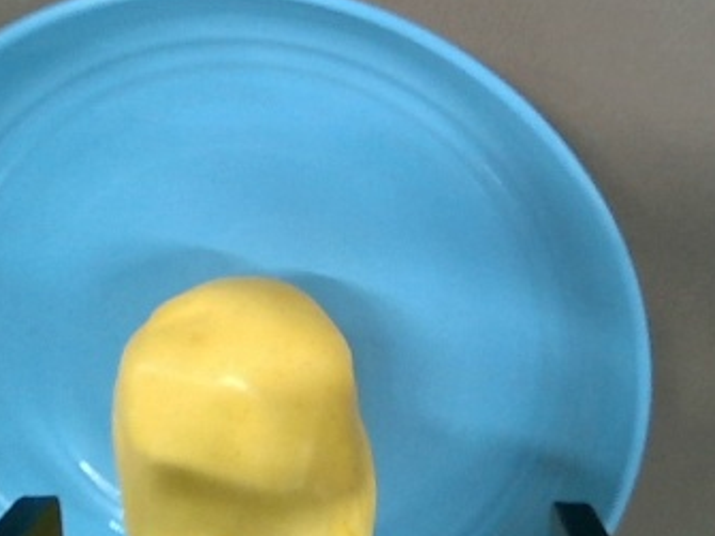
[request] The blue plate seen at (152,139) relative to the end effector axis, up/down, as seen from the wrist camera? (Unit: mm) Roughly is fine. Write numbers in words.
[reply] Up: seventy-four millimetres.
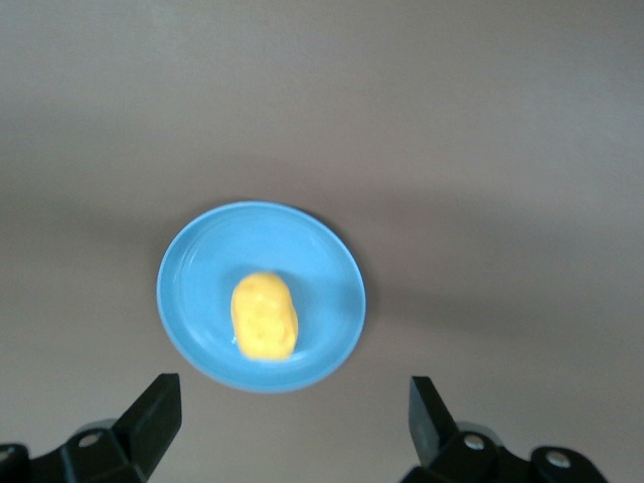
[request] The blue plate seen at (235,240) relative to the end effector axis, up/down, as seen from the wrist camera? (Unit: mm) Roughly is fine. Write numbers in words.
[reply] Up: thirty-eight millimetres.
